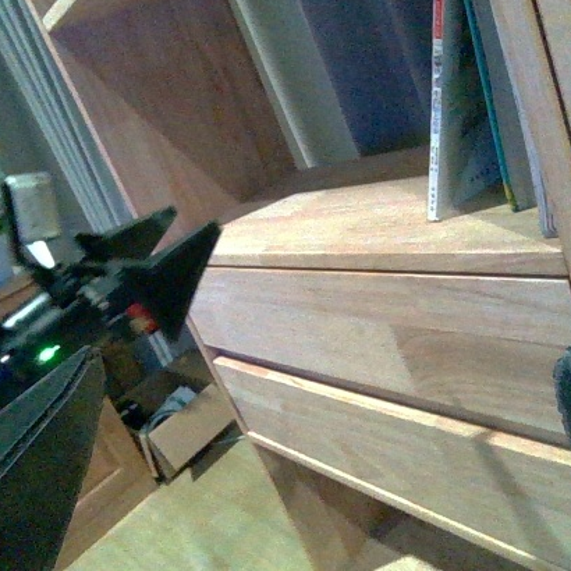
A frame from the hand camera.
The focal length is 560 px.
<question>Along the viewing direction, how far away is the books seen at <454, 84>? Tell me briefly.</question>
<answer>About 408 mm.</answer>
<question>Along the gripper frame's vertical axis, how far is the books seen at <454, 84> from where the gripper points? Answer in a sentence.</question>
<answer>Move the gripper 33 mm down.</answer>
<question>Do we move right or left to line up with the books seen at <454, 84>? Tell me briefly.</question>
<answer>Looks like right.</answer>
